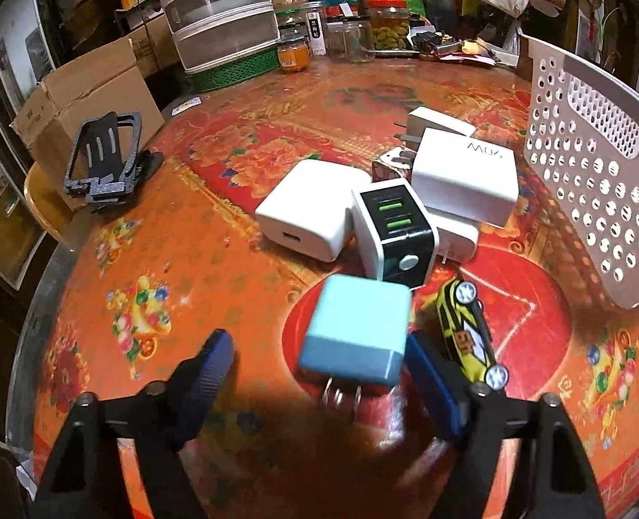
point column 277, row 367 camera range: 13.6 cm.
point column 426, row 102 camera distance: 29.6 cm.
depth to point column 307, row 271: 17.0 cm.
